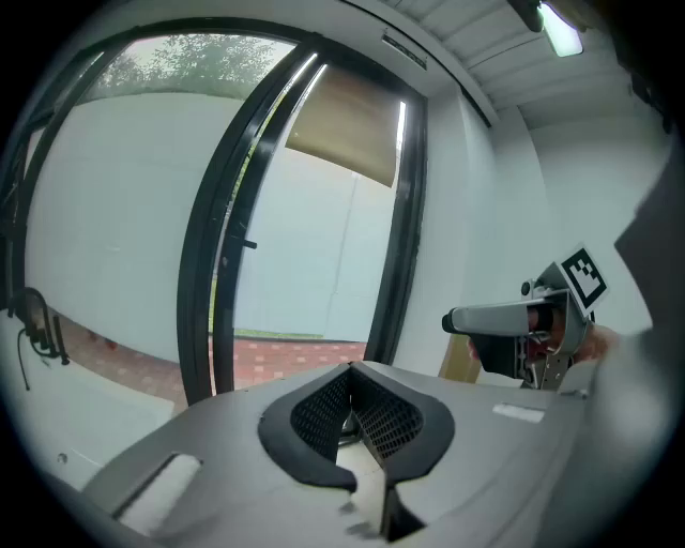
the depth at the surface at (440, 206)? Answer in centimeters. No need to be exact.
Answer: Close to 72 cm.
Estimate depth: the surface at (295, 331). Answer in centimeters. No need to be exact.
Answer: Approximately 66 cm.
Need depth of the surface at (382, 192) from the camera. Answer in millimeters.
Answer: Close to 763 mm.
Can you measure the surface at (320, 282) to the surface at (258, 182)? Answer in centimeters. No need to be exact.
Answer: My estimate is 48 cm.
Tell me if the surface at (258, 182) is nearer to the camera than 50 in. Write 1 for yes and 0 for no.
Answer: 1
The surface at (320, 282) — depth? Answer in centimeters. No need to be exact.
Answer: Around 68 cm.
